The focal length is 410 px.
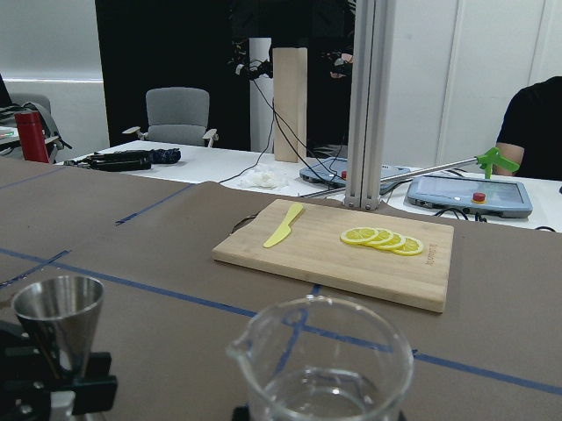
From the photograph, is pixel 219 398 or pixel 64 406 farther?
pixel 219 398

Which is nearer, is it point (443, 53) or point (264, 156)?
point (264, 156)

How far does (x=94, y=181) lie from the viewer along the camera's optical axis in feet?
3.189

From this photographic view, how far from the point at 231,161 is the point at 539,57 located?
1826mm

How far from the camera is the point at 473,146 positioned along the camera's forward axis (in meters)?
2.460

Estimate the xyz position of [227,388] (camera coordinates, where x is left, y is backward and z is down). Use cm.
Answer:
(5.2, -38.9, 17.2)

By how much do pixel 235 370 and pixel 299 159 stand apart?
1.158 metres

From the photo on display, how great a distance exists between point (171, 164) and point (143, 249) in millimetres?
881

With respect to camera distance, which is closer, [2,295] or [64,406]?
[64,406]

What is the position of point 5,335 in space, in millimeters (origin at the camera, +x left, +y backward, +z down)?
(184, -269, 84)

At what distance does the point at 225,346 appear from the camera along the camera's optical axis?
442 millimetres

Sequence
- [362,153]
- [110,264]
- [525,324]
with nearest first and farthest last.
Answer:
[525,324] → [110,264] → [362,153]

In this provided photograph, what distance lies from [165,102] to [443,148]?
1.841m

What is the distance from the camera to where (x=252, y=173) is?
1.293m

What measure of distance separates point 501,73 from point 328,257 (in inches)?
86.85

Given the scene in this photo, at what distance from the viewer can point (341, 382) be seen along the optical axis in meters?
0.246

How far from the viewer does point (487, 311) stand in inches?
19.60

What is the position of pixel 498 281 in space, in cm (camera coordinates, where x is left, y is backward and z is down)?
(-29.7, -55.8, 10.0)

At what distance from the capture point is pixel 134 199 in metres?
0.864

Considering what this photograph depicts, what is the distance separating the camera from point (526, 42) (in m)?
2.177

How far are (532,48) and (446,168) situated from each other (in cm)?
150.6

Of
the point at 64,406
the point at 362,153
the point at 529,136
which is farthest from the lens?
the point at 529,136

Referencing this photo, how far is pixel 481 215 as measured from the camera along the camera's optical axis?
1.016 meters
